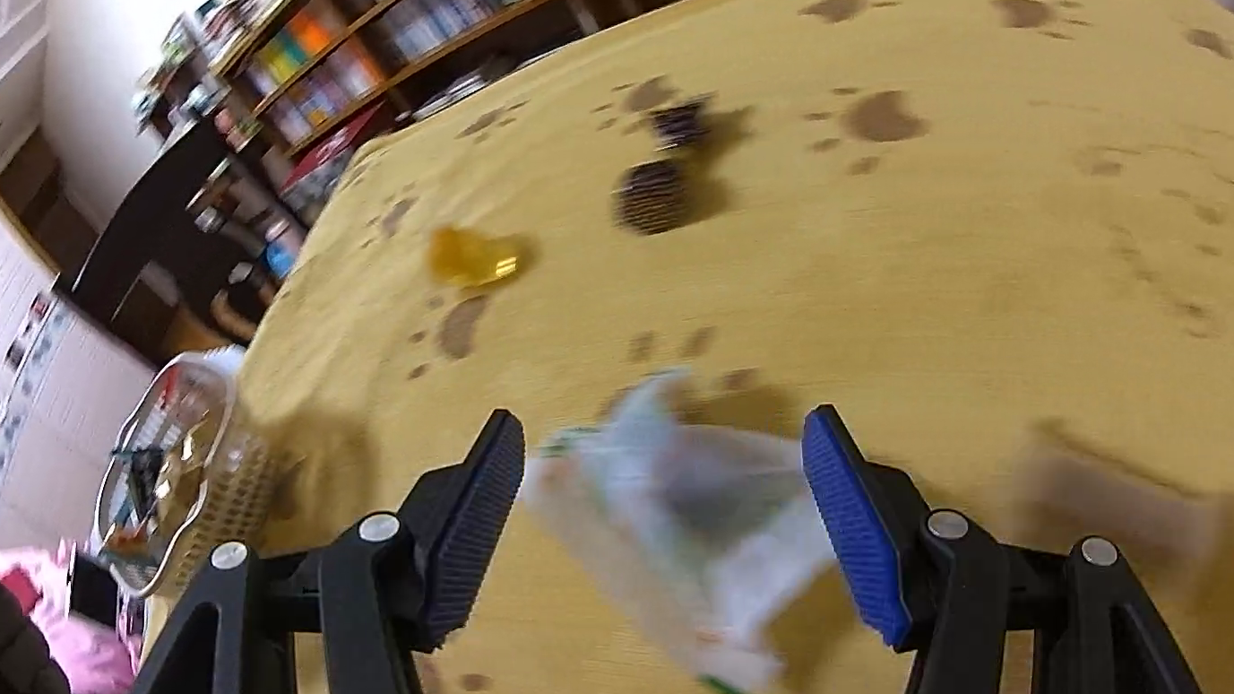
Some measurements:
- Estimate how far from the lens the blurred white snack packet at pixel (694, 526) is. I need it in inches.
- That's 5.9 in.
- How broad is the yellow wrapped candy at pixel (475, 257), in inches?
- I'd estimate 1.3 in.
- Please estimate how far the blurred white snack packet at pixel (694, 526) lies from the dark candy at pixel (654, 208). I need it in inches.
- They're about 6.1 in apart.
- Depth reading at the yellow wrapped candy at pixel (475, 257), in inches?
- It's roughly 11.6 in from the lens.
